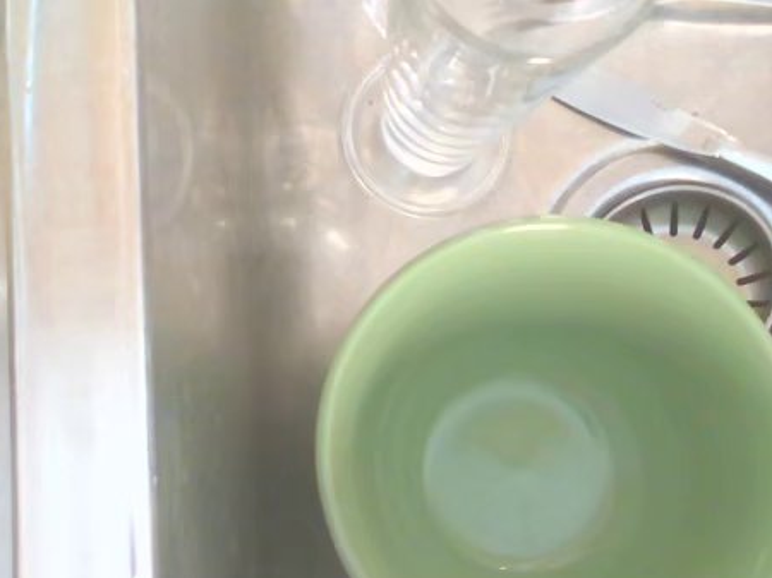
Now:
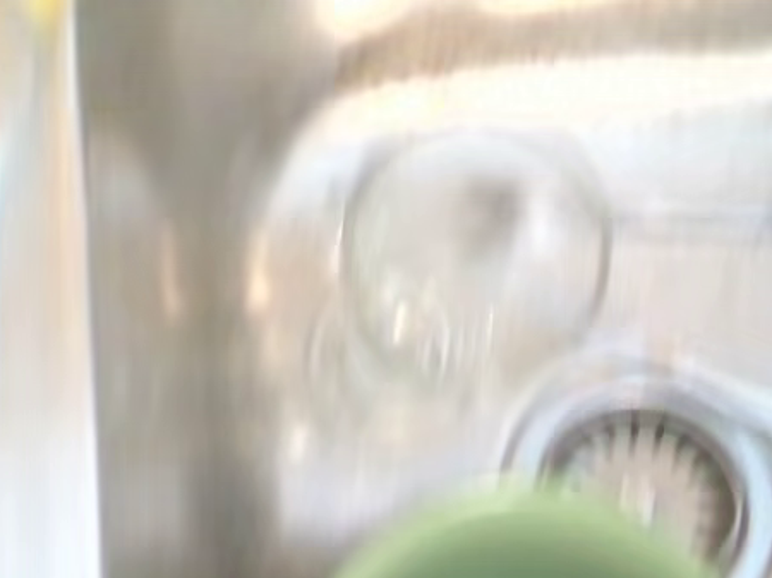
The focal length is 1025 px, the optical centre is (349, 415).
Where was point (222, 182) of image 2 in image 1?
out of view
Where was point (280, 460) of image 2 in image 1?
[312, 227]
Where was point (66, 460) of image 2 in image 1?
[106, 66]
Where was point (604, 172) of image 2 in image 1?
out of view
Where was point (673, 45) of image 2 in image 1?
out of view
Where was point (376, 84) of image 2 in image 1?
out of view
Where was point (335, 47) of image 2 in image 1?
out of view
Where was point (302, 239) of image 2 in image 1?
out of view
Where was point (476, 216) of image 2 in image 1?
out of view
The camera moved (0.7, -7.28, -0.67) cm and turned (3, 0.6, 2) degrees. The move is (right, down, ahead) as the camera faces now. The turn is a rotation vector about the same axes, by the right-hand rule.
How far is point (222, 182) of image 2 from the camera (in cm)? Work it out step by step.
In image 1: out of view, so can't triangulate
Depth ≈ 43.9 cm
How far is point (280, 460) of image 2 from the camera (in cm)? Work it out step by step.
In image 1: (312, 227)
Lens distortion: small
Without the rotation = (312, 227) rotated by (-3, -0.6, -2) degrees = (296, 283)
Disparity in y = 283 − 460 = -177 px
Pixels from centre = 283 − 415 = -132 px
Depth = (focal length × move down − pixels from centre × move ahead) / disparity = (1025 × (-7.28) − (-132) × (-0.67)) / (-177) = (-7462 − 88.44) / (-177) = -7550.44 / (-177) = 42.7 cm
